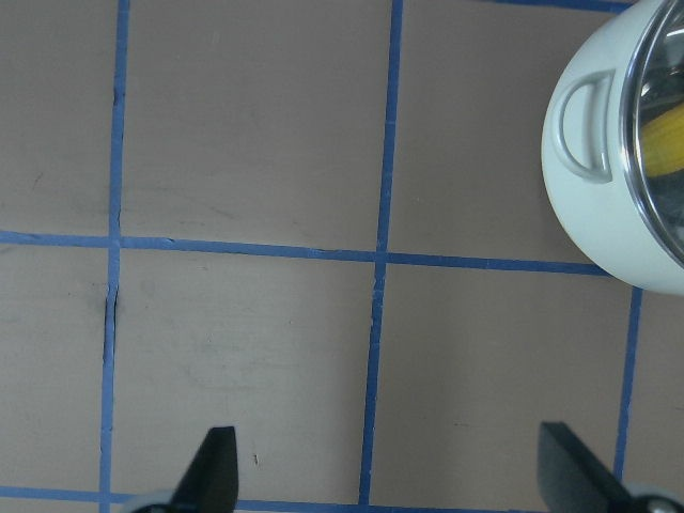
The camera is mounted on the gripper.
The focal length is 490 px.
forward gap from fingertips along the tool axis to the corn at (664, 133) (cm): 23
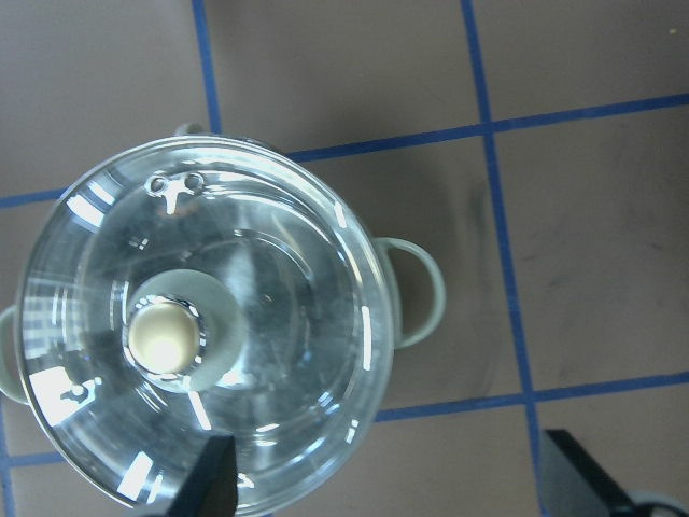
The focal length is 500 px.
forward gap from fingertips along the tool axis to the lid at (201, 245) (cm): 20
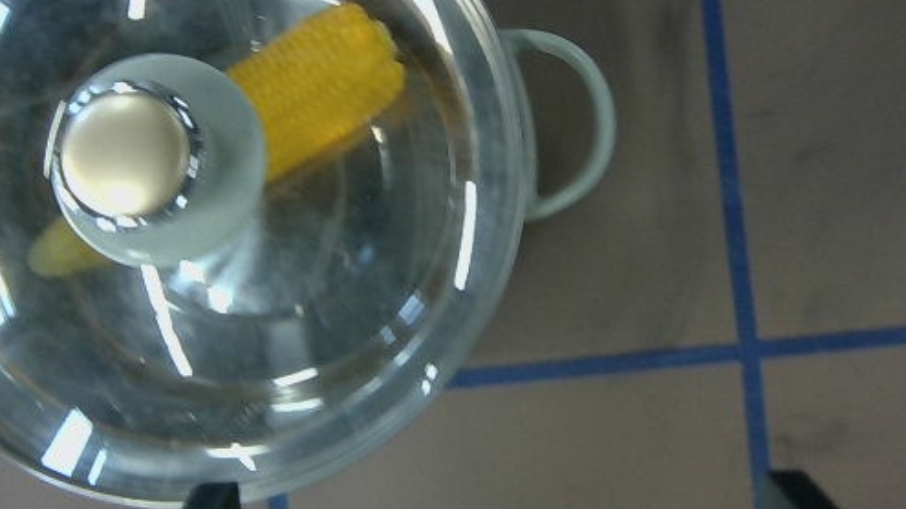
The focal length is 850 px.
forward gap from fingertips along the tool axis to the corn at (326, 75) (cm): 17
